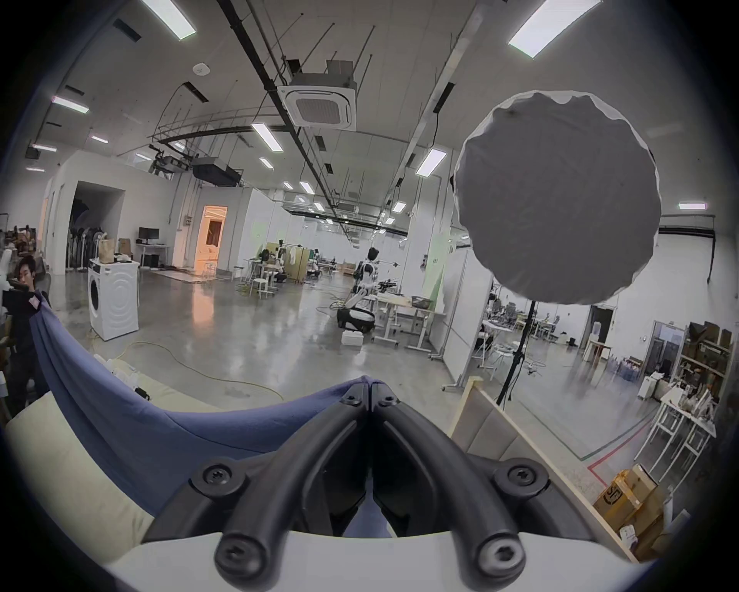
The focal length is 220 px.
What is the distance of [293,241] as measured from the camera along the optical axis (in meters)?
7.143

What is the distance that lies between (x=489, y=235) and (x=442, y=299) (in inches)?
116.43

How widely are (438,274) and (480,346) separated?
1.635 meters

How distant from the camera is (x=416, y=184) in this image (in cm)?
607.6

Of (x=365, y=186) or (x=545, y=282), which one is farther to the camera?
(x=365, y=186)

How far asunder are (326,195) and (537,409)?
7.989 m

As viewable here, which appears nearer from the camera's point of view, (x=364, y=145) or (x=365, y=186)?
(x=364, y=145)

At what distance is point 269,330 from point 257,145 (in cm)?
592.1

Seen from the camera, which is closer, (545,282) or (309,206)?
(545,282)

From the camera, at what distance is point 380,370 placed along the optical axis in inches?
107.48

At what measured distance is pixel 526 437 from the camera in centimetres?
48.9

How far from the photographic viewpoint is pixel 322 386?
2.063m

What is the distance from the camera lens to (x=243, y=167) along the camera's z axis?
18.386 feet

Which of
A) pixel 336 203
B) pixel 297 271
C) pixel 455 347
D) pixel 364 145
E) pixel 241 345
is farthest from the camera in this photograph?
pixel 336 203

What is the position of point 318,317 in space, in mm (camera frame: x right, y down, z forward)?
(-1064, 430, 4506)

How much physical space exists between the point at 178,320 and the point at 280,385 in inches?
86.95

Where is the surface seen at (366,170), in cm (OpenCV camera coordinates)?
(-8.8, -428.8, 667.5)

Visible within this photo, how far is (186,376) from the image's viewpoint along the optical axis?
1473 mm

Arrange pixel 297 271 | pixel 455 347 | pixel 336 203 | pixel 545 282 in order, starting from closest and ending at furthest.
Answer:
pixel 545 282 → pixel 455 347 → pixel 297 271 → pixel 336 203

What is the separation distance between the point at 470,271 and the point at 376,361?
182.5cm

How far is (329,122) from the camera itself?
260.8cm

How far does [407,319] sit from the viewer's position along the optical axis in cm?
554.9

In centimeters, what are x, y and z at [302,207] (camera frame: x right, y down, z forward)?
(-238.7, -315.2, 715.0)
